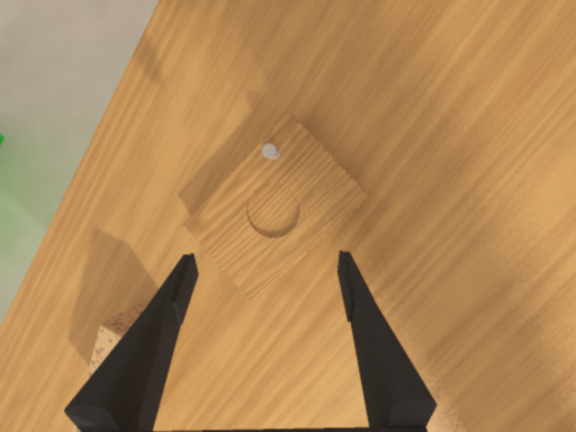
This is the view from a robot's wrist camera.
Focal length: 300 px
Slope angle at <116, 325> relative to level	89 deg
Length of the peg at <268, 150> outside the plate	1 cm
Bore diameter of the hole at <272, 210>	4 cm
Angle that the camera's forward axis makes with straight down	15 deg
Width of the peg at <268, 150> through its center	1 cm
